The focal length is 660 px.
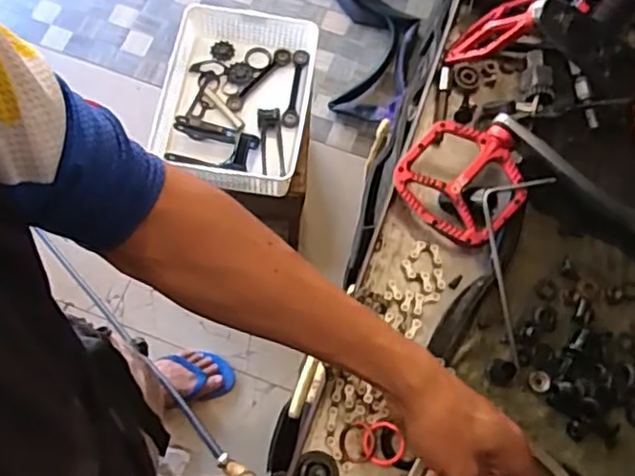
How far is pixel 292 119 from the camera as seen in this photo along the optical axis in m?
1.189

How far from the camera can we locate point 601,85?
0.669m

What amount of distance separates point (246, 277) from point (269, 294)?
20 millimetres

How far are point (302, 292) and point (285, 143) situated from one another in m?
0.753

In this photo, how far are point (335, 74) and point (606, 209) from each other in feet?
3.842

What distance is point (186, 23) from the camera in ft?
3.999

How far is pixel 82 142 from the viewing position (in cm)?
35.4

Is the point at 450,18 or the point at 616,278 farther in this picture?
the point at 450,18

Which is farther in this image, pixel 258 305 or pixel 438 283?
pixel 438 283

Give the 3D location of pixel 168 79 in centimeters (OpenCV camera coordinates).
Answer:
(-28.0, -29.8, 122.4)

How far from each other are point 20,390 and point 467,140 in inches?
19.00

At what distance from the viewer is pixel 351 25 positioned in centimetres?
178.8

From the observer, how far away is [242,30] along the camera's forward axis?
4.016 ft

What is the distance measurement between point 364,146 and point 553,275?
1.068 metres

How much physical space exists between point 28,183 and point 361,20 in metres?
1.585

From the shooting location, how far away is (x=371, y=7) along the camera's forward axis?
1761 mm

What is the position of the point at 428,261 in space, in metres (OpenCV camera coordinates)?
(0.107, 0.023, 0.638)

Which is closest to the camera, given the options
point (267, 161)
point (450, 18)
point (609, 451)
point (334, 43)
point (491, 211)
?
point (609, 451)

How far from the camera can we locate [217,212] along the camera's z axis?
436mm

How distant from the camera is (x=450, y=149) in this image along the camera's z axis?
0.689 metres

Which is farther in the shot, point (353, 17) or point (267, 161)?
point (353, 17)

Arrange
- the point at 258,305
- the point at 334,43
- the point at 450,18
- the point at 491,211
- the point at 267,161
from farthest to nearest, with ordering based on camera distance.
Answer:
the point at 334,43
the point at 267,161
the point at 450,18
the point at 491,211
the point at 258,305

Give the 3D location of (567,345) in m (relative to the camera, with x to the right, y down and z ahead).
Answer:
(0.231, 0.100, 0.620)
